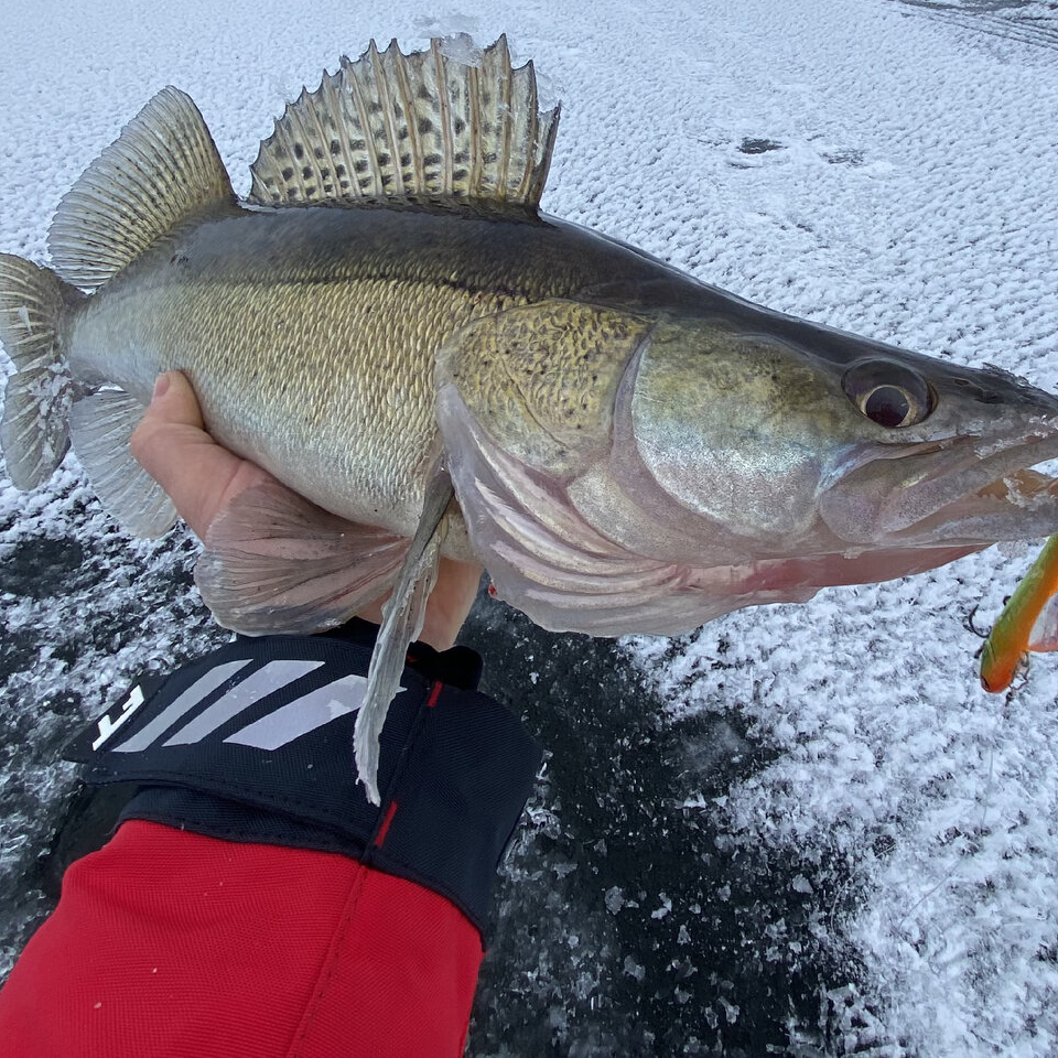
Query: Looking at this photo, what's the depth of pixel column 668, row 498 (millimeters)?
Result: 238 mm.
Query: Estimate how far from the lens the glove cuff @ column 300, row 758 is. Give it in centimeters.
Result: 24.1 cm.
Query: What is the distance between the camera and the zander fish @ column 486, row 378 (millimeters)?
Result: 265 mm.
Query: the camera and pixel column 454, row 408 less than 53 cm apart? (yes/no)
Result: Yes.
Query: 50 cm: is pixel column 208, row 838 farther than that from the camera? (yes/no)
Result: No.
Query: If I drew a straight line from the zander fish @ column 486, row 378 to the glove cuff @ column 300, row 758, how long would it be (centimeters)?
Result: 11.6 cm.
